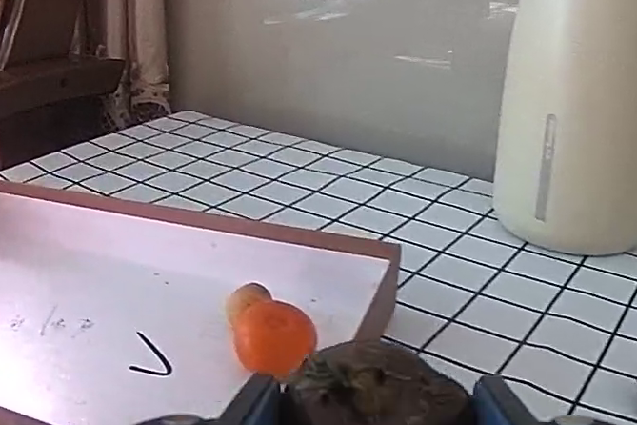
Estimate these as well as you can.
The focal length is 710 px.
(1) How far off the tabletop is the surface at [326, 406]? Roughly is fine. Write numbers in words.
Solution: fifteen centimetres
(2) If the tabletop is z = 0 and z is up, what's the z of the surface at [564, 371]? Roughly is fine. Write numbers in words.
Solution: zero centimetres
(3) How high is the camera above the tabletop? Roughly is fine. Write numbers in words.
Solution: twenty-three centimetres
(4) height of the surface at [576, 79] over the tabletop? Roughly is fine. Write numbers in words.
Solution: thirteen centimetres
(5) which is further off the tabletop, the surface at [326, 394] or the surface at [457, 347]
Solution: the surface at [326, 394]
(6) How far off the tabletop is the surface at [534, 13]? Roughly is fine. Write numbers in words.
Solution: seventeen centimetres
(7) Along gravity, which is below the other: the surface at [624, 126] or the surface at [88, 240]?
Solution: the surface at [88, 240]
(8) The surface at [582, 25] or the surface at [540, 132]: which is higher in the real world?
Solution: the surface at [582, 25]
